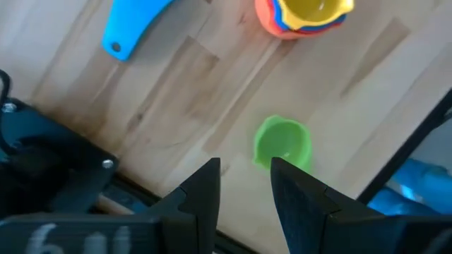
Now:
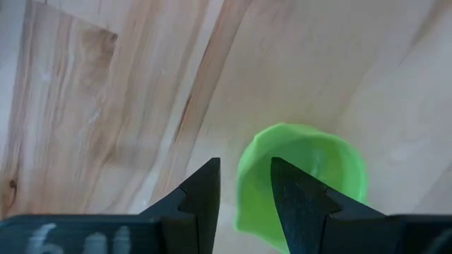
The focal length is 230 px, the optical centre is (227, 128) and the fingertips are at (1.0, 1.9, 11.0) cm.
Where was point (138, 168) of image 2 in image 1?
[206, 123]
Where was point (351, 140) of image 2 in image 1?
[308, 126]
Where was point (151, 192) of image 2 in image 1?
[208, 138]
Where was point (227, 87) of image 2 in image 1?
[259, 95]
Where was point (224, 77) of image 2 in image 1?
[259, 90]
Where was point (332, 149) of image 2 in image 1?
[298, 131]
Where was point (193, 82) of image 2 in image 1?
[244, 89]
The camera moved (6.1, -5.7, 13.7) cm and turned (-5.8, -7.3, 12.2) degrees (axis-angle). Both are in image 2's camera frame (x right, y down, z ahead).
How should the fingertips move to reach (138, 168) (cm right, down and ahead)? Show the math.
Same point in image 1: (206, 123)
Lens distortion: small
Corrected for the turn = (206, 123) rotated by (5.8, 7.3, -12.2) degrees = (232, 101)
Parallax in x = 232 − 138 = 94 px
Pixels from centre = 232 − 227 = 5 px
Depth = (focal length × move right − pixels from centre × move ahead) ÷ parallax = (230 × 6.1 − 5 × 13.7) ÷ 94 = (1403 − 68.5) ÷ 94 = 1334.5 ÷ 94 = 14.2 cm
Right of the camera = (x − centre x) × depth ÷ focal length = (138 − 227) × 14.2 ÷ 230 = -5.5 cm
Down from the camera = (y − centre y) × depth ÷ focal length = (168 − 128) × 14.2 ÷ 230 = 2.5 cm
Offset = (right, down, depth) − fingertips = (-5.5, 2.5, 14.2) − (1.0, 1.9, 11.0) = (-6.5, 0.6, 3.2) cm
Between the fingers? no
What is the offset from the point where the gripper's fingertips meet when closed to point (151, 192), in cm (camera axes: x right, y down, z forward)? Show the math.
Same point in image 1: (208, 138)
Lens distortion: small
Corrected for the turn = (208, 138) rotated by (5.8, 7.3, -12.2) degrees = (237, 116)
Parallax in x = 237 − 151 = 86 px
Pixels from centre = 237 − 227 = 10 px
Depth = (focal length × move right − pixels from centre × move ahead) ÷ parallax = (230 × 6.1 − 10 × 13.7) ÷ 86 = (1403 − 137) ÷ 86 = 1266 ÷ 86 = 14.7 cm
Right of the camera = (x − centre x) × depth ÷ focal length = (151 − 227) × 14.7 ÷ 230 = -4.9 cm
Down from the camera = (y − centre y) × depth ÷ focal length = (192 − 128) × 14.7 ÷ 230 = 4.1 cm
Offset = (right, down, depth) − fingertips = (-4.9, 4.1, 14.7) − (1.0, 1.9, 11.0) = (-5.9, 2.2, 3.7) cm
Between the fingers? no
